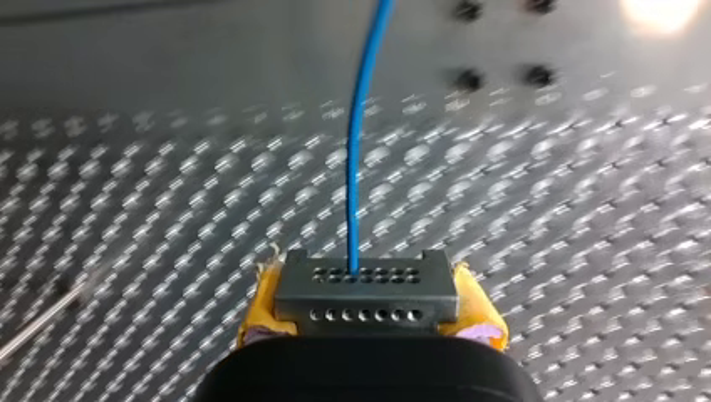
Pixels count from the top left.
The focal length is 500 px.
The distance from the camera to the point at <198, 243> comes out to 29.1 cm.
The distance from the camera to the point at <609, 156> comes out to 23.6 cm.
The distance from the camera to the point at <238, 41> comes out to 23.7 cm.
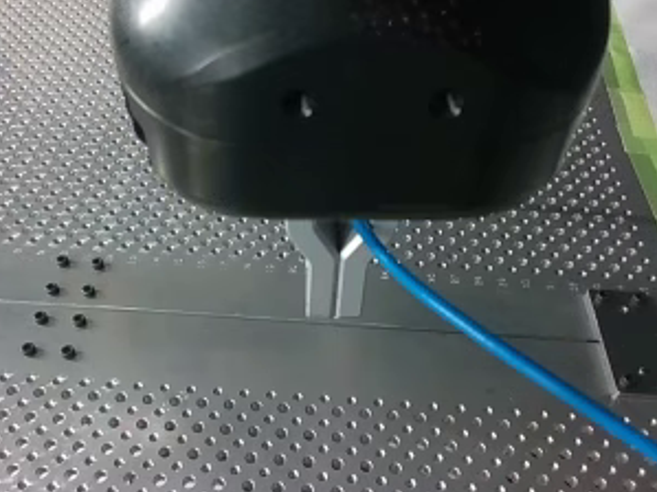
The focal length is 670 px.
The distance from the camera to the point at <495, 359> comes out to 53.0 cm.
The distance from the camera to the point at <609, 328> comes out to 55.3 cm.
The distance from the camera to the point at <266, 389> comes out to 49.4 cm.
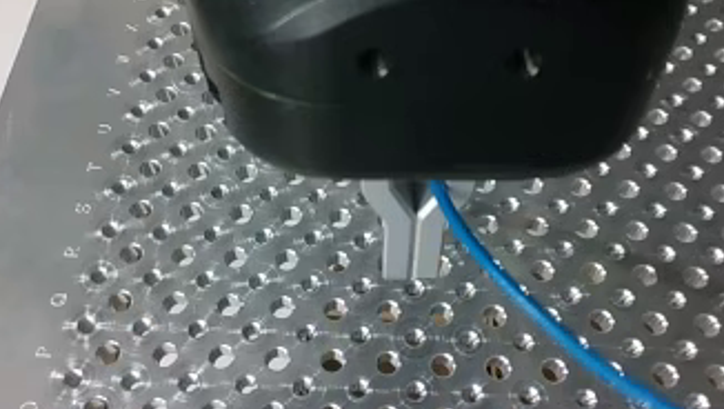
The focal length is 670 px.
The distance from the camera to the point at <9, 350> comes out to 24.2 cm.
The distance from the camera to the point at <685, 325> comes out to 25.4 cm.
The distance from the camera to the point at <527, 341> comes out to 25.1 cm.
